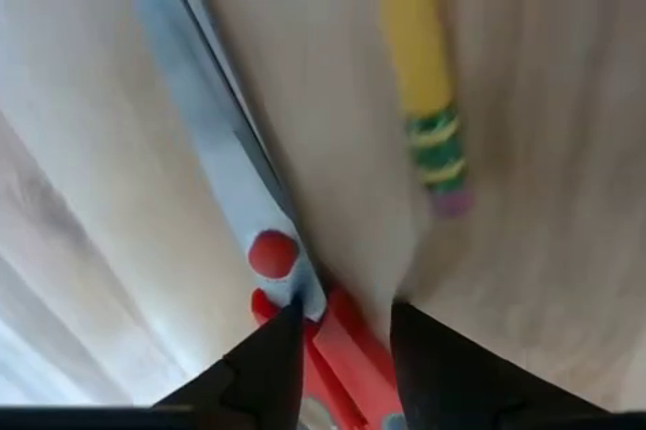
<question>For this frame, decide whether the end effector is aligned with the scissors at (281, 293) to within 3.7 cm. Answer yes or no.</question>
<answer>Yes.</answer>
